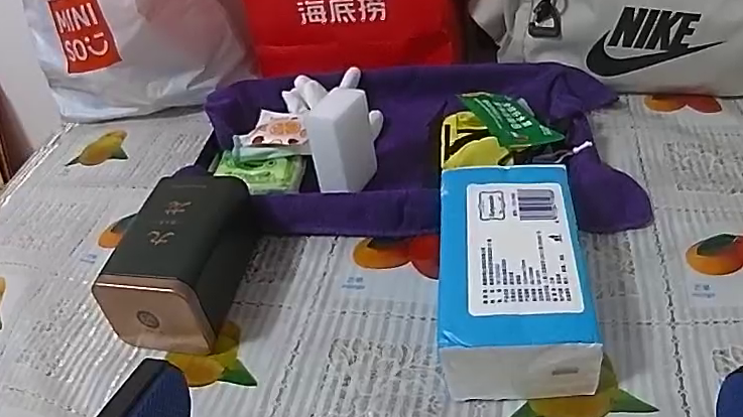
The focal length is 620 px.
To get the blue tissue pack sliding away from the white block at (342,148), which side of it do I hit, left or right, camera view?
Left
Suppose the image is rotated so its right edge becomes the top edge. Would the blue tissue pack be below or above the white block at (342,148)?
Above
